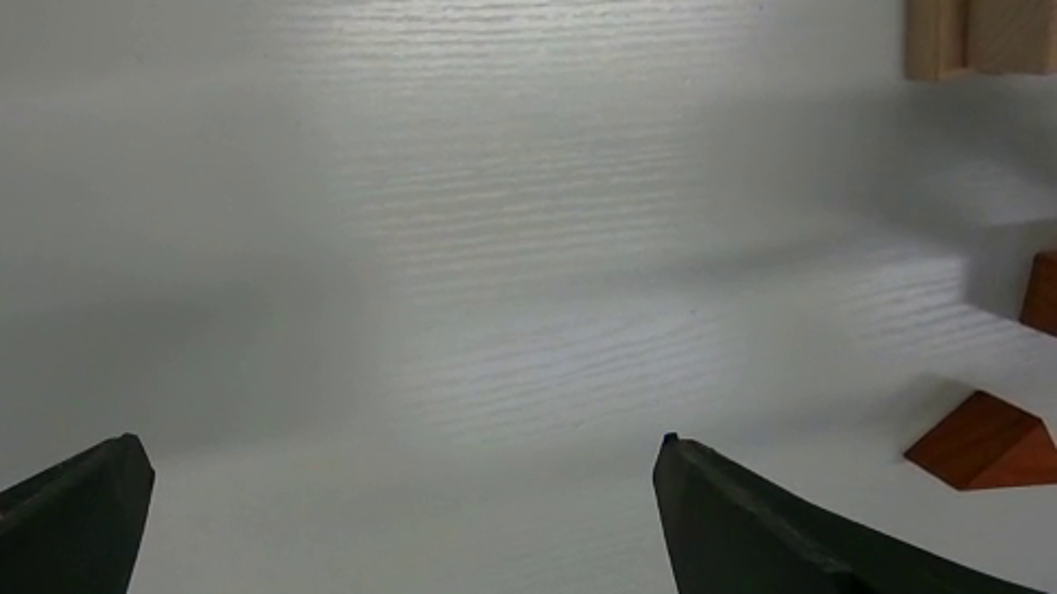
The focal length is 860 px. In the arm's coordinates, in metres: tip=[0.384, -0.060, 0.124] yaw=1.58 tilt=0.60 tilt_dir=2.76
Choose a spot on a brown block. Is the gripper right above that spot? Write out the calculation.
Brown block: at (988, 444)
Going straight down, the gripper lands at: (311, 292)
Offset right in the image ≈ 0.254 m
Offset up in the image ≈ -0.074 m
Image right, in the arm's axes = (cos(yaw), sin(yaw)) = (cos(1.58), sin(1.58)) = (-0.009, 1.000)
Image up, in the arm's axes = (-sin(yaw), cos(yaw)) = (-1.000, -0.009)
Move = offset right × image right + offset up × image up = 0.254 × (-0.009, 1.000) + (-0.074) × (-1.000, -0.009) = (0.072, 0.255) m
New position = tip + move = (0.384, -0.060) + (0.072, 0.255) = (0.456, 0.195) m
Length of the move = √(0.072² + 0.255²) = 0.265 m
Lined up (within 0.02 m)? 0.265 ≥ 0.02, so no
